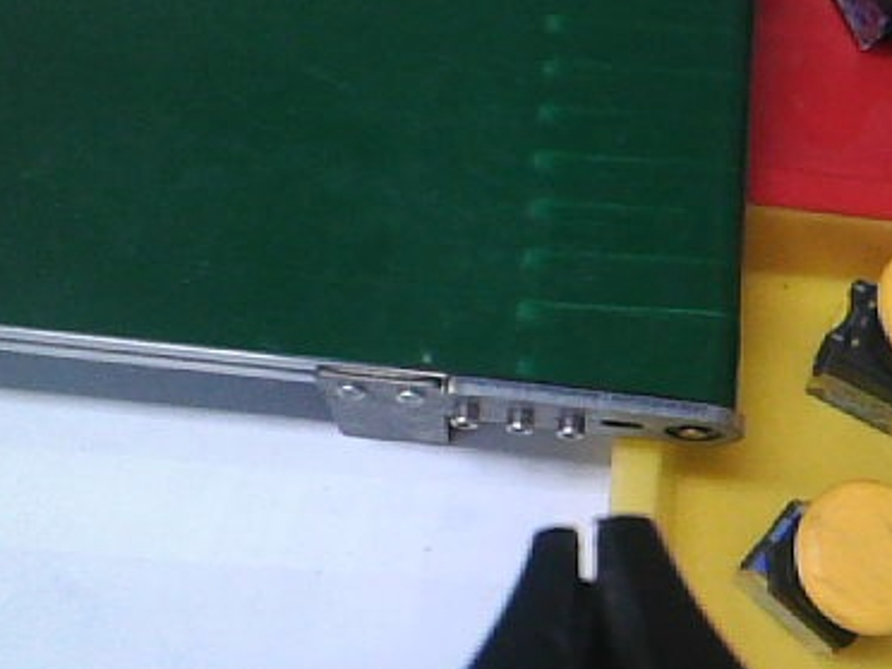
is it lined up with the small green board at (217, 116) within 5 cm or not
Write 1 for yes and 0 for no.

0

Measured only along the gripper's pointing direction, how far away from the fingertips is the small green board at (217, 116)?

Looks like 222 mm.

